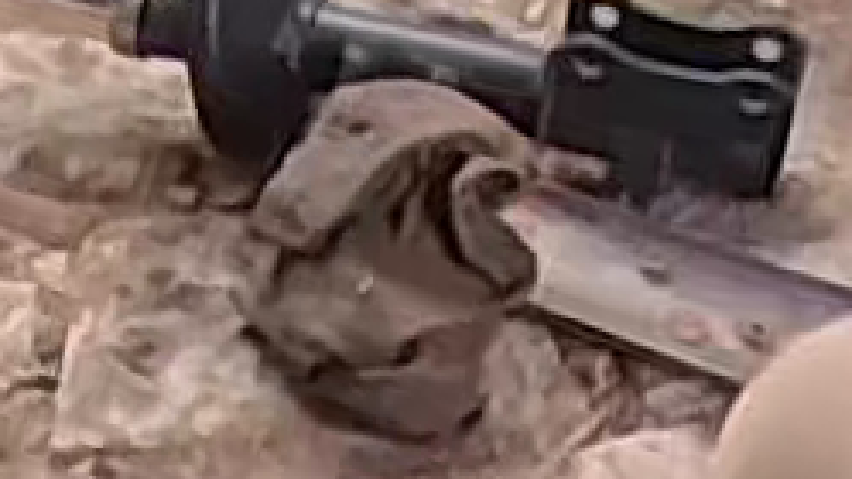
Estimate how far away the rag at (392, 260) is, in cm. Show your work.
Edge pixels: (394, 78), (394, 438)
Physical size: about 18.2 cm
Apparent size = 438 - 78 = 360 px
Focal length: about 2080 px
Depth = focal length * physical size / apparent size = 2080 * 18.2 / 360 = 105.2 cm
